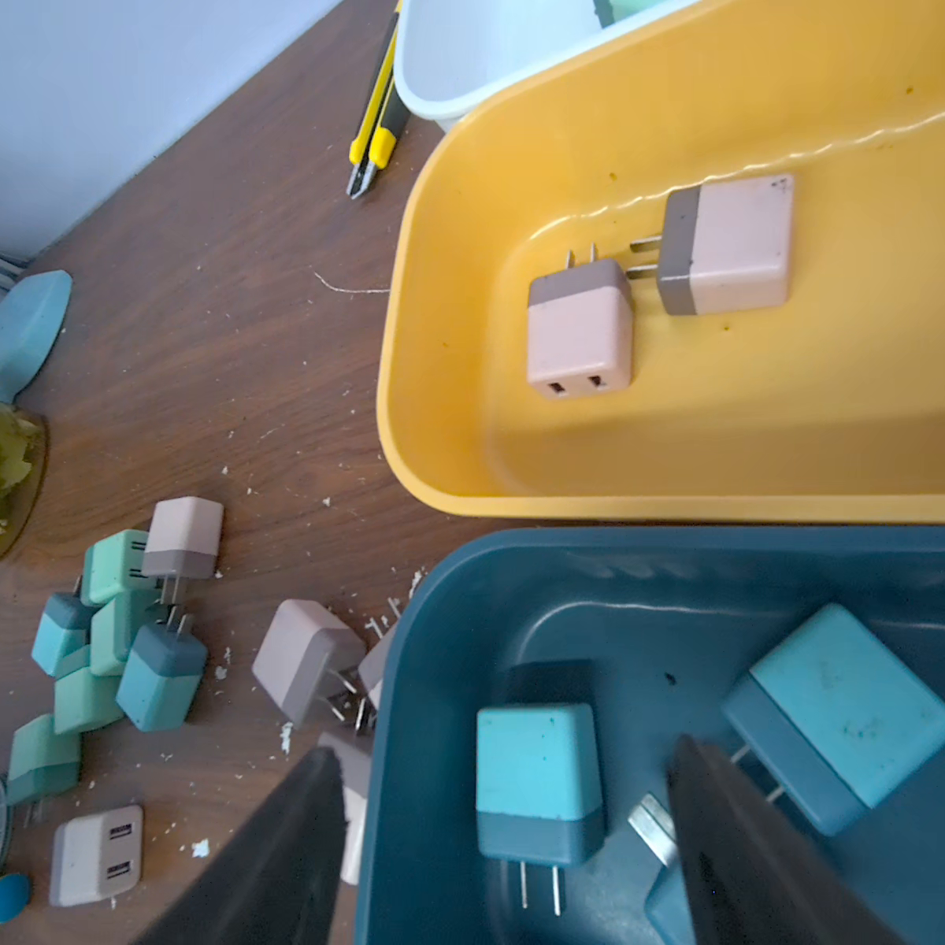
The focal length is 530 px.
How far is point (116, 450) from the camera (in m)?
0.47
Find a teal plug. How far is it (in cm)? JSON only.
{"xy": [164, 671], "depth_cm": 31.2}
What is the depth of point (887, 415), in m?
0.18
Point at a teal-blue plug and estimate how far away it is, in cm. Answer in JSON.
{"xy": [537, 743], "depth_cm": 18.9}
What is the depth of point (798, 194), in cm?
21.7
